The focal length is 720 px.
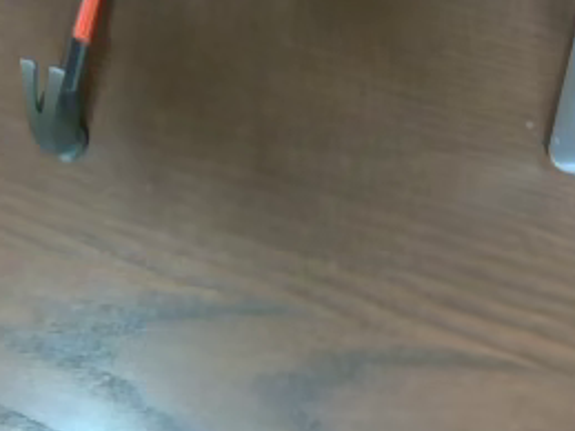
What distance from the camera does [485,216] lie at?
0.32 m

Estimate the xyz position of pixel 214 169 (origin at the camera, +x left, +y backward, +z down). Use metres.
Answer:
(0.032, -0.305, -0.019)

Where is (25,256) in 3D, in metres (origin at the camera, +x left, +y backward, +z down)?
(0.111, -0.292, 0.017)

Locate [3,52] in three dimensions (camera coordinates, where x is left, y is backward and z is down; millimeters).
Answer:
(121, -293, -70)

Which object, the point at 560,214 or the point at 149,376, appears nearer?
the point at 149,376

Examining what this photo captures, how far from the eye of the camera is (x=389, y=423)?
313 millimetres

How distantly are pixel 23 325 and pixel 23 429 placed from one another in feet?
0.14

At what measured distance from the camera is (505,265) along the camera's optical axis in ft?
1.06

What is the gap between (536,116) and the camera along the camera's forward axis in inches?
12.85

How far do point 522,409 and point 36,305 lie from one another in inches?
8.18

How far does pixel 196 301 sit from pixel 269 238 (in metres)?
0.04

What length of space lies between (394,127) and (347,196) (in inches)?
1.38

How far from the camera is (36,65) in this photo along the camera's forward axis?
0.29 metres

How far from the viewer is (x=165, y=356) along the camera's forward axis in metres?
0.30

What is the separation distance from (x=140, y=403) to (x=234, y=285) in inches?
2.49

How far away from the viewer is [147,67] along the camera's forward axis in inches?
11.91

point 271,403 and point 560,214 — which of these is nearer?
point 271,403

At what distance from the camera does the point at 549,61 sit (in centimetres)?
32.8

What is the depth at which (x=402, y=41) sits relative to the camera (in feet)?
1.05
